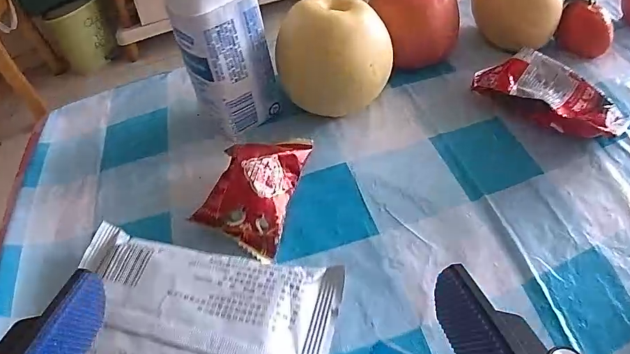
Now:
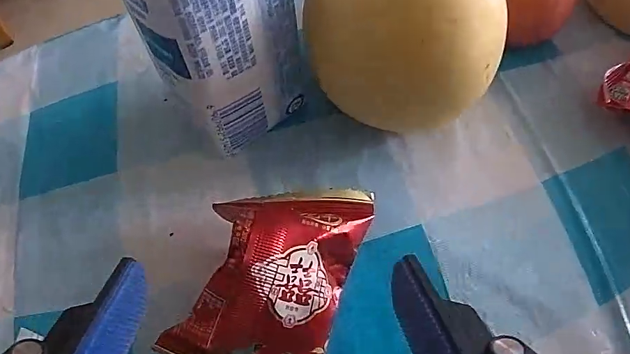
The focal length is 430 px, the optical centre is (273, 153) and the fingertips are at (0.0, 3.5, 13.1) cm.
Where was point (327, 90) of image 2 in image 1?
[291, 97]
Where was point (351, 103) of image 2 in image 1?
[303, 101]
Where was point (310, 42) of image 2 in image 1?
[279, 69]
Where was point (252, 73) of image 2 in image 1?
[246, 81]
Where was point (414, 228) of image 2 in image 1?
[341, 164]
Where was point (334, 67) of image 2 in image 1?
[291, 81]
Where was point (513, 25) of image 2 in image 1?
[404, 50]
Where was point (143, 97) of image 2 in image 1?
[184, 113]
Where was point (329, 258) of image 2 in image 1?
[286, 168]
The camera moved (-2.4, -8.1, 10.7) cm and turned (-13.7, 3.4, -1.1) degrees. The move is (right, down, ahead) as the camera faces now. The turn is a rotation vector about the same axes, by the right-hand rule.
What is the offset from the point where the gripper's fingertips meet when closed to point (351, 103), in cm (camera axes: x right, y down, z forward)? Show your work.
In image 1: (303, 101)
Lens distortion: small
Corrected for the turn = (303, 101) rotated by (13.7, -3.4, 1.1) degrees = (280, -8)
Parallax in y = -8 - 103 = -111 px
Pixels from centre = -8 - 153 = -161 px
Depth = (focal length * move down - pixels from centre * move ahead) / parallax = (430 * (-8.1) - (-161) * 10.7) / (-111) = (-3483 - (-1722.7)) / (-111) = -1760.3 / (-111) = 15.9 cm
Right of the camera = (x - centre x) * depth / focal length = (351 - 273) * 15.9 / 430 = 2.9 cm
Down from the camera = (y - centre y) * depth / focal length = (103 - 153) * 15.9 / 430 = -1.8 cm
From the fingertips = (right, down, depth) - fingertips = (2.9, -1.8, 15.9) - (0.0, 3.5, 13.1) = (2.9, -5.3, 2.8) cm
Between the fingers? no
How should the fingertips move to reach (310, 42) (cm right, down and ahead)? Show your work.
In image 1: (279, 69)
Lens distortion: small
Corrected for the turn = (279, 69) rotated by (13.7, -3.4, 1.1) degrees = (256, -46)
Parallax in y = -46 - 42 = -88 px
Pixels from centre = -46 - 153 = -199 px
Depth = (focal length * move down - pixels from centre * move ahead) / parallax = (430 * (-8.1) - (-199) * 10.7) / (-88) = (-3483 - (-2129.3)) / (-88) = -1353.7 / (-88) = 15.4 cm
Right of the camera ≈ 1.4 cm
Down from the camera ≈ -4.1 cm
From the fingertips = (right, down, depth) - fingertips = (1.4, -4.1, 15.4) - (0.0, 3.5, 13.1) = (1.4, -7.6, 2.3) cm
Between the fingers? no
